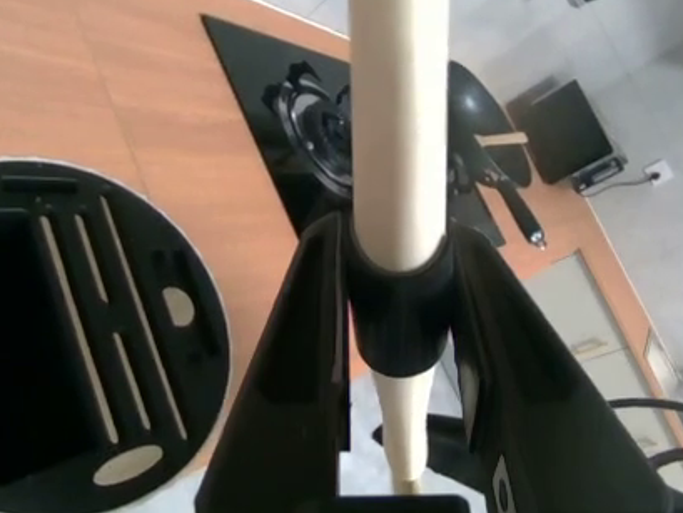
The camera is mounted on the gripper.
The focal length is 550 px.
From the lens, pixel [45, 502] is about 17.1 cm away.
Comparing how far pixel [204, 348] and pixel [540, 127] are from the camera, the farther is pixel [540, 127].
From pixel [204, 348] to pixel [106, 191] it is 8.1 cm.
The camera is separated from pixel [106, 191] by 23.5 cm.
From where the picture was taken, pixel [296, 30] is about 94.2 cm away.
